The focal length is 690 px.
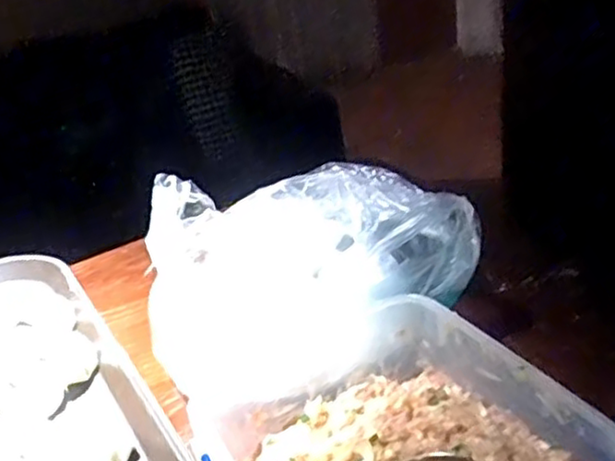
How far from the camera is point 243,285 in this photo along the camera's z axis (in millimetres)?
556

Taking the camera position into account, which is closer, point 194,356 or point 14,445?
point 14,445

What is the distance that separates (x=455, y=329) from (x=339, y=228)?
0.159 meters

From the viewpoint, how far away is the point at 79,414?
49.2 centimetres

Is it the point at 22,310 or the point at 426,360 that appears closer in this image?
the point at 426,360

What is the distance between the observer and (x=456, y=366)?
436 millimetres

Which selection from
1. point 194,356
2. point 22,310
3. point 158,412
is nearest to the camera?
point 158,412

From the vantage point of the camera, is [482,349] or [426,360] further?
[426,360]

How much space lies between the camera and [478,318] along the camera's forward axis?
55.1 cm

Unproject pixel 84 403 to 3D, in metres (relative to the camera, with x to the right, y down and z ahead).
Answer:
(-0.161, 0.125, 0.500)

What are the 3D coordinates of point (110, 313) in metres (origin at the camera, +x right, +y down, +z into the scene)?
(-0.179, 0.075, 0.628)

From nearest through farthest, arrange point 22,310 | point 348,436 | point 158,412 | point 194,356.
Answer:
point 348,436, point 158,412, point 194,356, point 22,310

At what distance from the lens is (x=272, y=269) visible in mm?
562

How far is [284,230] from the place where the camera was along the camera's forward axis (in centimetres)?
57.2

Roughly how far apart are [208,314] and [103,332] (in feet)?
0.273

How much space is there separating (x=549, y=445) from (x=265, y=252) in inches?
10.77

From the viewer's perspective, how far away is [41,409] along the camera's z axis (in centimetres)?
49.6

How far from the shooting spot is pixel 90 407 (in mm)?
496

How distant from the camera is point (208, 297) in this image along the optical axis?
1.812 ft

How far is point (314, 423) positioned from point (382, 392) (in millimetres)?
46

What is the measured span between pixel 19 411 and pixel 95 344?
0.074 metres

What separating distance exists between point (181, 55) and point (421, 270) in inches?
14.70

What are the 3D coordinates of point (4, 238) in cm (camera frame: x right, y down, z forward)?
(-33.7, 0.9, 76.9)
